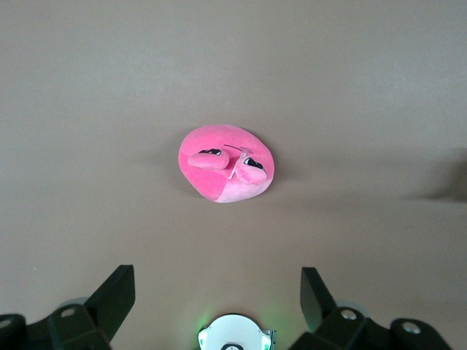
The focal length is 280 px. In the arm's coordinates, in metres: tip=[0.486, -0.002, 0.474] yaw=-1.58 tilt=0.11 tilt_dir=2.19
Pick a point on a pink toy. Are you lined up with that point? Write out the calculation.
Pink toy: at (224, 160)
Where the gripper would land: (247, 183)
Offset right in the image ≈ -0.032 m
Offset up in the image ≈ 0.046 m
Image right, in the arm's axes = (cos(yaw), sin(yaw)) = (cos(-1.58), sin(-1.58)) = (-0.009, -1.000)
Image up, in the arm's axes = (-sin(yaw), cos(yaw)) = (1.000, -0.009)
Move = offset right · image right + offset up · image up = -0.032 · (-0.009, -1.000) + 0.046 · (1.000, -0.009) = (0.046, 0.032) m
Target = tip + move = (0.486, -0.002) + (0.046, 0.032) = (0.532, 0.030) m
Length of the move = √(0.046² + 0.032²) = 0.056 m
Lined up (within 0.02 m)? 0.056 ≥ 0.02, so no
